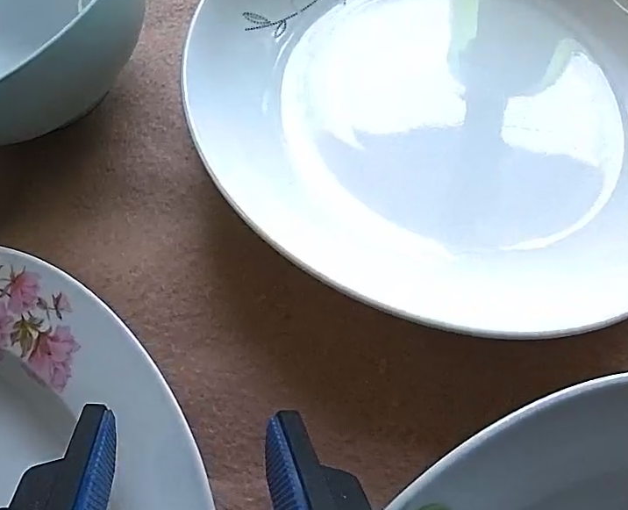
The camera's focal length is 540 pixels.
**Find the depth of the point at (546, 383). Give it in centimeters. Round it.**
14 cm

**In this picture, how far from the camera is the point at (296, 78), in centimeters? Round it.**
18 cm

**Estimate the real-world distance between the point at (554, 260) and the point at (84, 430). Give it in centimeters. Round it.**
13 cm

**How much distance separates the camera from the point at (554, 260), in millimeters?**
147 mm

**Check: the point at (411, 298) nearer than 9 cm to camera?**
No

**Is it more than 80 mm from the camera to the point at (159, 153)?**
Yes

